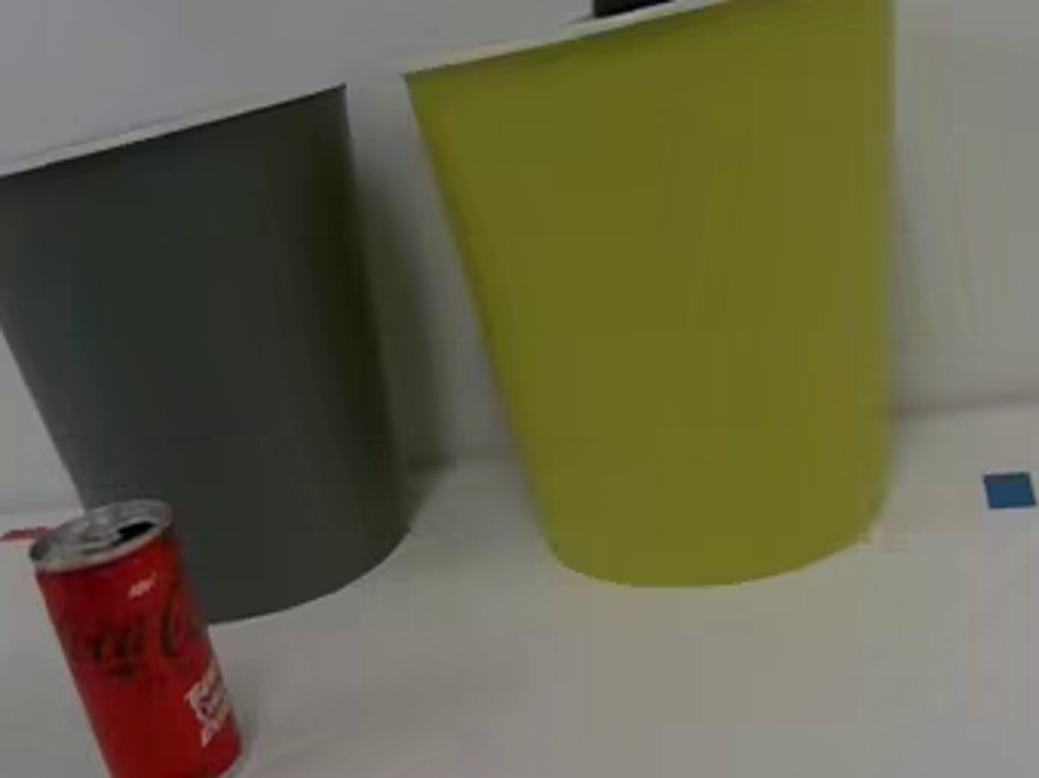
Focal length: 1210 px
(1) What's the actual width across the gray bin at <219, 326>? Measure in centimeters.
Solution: The true width of the gray bin at <219, 326> is 16.3 centimeters.
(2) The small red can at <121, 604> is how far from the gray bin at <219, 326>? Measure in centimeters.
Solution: The real-world distance between the gray bin at <219, 326> and the small red can at <121, 604> is approximately 15.8 centimeters.
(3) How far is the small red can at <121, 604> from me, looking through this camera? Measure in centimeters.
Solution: Relative to the camera, the small red can at <121, 604> sits at a depth of 41.4 centimeters.
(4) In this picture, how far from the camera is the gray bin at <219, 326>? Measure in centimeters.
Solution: In camera coordinates, the gray bin at <219, 326> has a depth of 52.1 centimeters.
